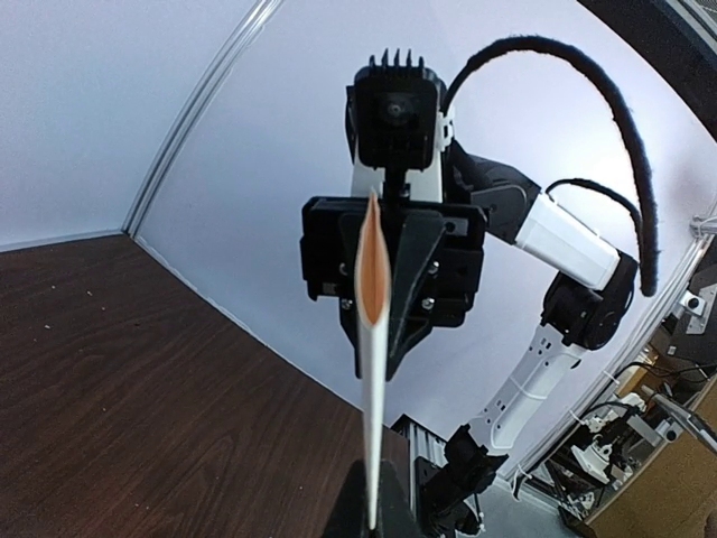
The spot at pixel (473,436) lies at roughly 49.1cm from the camera.
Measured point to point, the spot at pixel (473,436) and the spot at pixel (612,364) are 41.5cm apart.
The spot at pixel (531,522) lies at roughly 62.4cm from the camera.
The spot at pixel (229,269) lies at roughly 71.2cm from the camera.
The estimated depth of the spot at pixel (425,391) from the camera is 73.5cm.
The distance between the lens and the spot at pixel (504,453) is 47.6cm.
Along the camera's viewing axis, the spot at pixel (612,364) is 67.5cm out.
